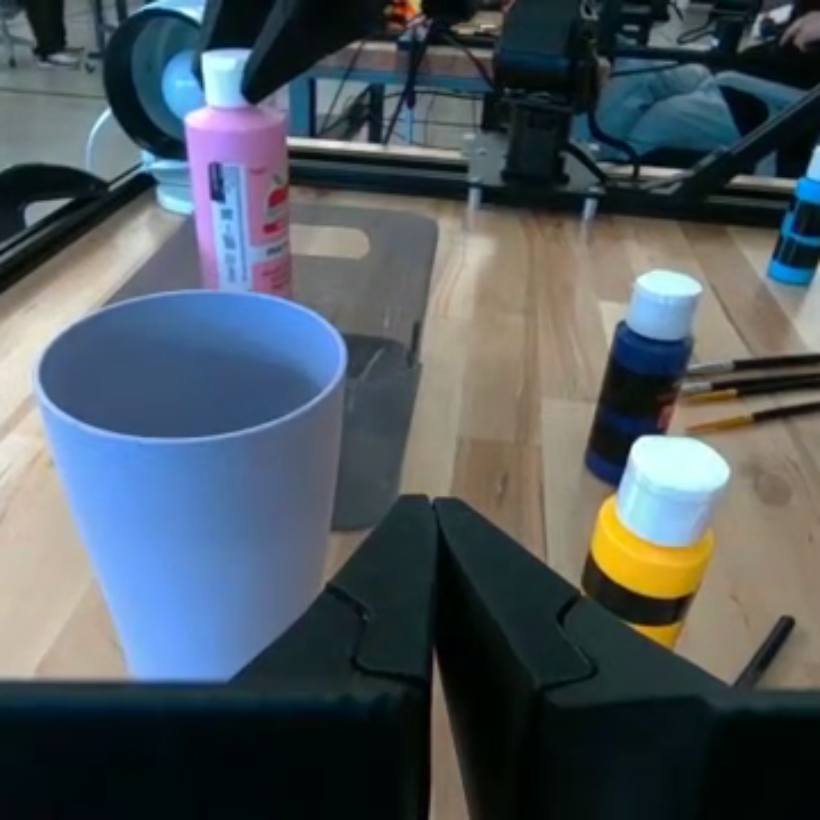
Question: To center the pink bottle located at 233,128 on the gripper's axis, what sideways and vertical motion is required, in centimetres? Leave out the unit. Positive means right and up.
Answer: [-7.4, +6.5]

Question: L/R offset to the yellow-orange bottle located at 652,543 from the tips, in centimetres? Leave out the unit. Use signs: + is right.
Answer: +7.0

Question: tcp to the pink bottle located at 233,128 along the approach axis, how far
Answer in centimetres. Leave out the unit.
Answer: 27.7

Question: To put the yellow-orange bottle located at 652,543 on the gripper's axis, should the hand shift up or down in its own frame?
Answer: down

